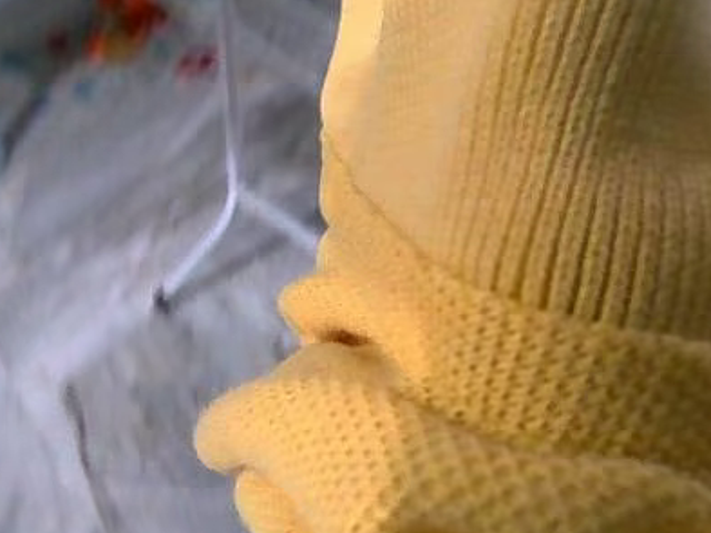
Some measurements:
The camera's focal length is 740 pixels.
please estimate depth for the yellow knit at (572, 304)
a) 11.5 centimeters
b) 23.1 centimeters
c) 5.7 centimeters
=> c) 5.7 centimeters
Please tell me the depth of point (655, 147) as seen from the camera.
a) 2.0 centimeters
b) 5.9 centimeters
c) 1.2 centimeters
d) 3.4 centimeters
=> b) 5.9 centimeters
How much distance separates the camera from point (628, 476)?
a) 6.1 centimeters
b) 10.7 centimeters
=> a) 6.1 centimeters
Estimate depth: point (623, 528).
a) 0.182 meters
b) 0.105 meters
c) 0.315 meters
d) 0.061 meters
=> d) 0.061 meters
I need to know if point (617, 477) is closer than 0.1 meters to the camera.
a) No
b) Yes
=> b) Yes
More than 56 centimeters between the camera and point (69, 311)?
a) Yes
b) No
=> a) Yes
